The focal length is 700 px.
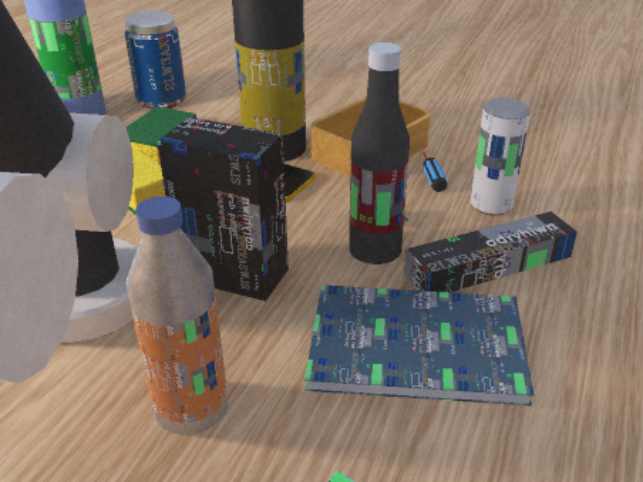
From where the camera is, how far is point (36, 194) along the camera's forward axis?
0.355 metres

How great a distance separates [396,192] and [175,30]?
1.707 feet

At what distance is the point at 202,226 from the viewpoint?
2.281 feet

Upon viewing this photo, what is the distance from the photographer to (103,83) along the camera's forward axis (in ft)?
3.901

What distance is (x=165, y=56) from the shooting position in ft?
3.474

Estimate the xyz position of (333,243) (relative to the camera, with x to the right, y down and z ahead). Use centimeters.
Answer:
(1.4, 0.3, 80.4)

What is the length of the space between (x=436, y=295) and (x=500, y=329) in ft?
0.249

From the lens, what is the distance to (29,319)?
1.165 feet

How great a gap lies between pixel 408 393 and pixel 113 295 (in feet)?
0.960

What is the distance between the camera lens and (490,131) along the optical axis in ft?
2.607

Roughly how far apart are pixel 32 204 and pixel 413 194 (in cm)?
60.3

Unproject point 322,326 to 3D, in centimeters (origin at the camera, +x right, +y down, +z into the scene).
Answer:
(0.1, 8.1, 66.7)

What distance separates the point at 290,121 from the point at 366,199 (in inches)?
10.01

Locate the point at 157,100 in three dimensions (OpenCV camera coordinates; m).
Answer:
(-0.249, -0.213, 1.090)

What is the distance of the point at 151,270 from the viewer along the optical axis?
497 mm

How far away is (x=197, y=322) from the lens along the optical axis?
0.519 metres

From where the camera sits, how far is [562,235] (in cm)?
75.3
